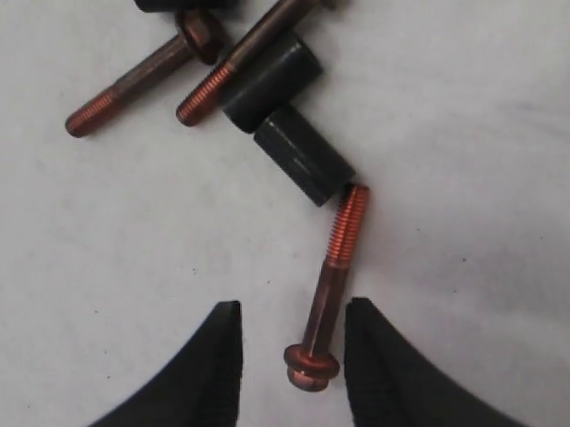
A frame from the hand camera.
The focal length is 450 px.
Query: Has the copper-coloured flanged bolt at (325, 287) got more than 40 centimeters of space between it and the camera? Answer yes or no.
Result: no
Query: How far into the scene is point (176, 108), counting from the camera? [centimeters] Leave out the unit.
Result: 16
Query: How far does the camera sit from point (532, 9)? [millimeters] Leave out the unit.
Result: 138
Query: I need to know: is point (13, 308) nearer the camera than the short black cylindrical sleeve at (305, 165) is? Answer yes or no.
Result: no
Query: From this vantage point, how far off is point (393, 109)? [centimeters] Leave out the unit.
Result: 15
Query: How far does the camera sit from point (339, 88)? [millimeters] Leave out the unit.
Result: 156
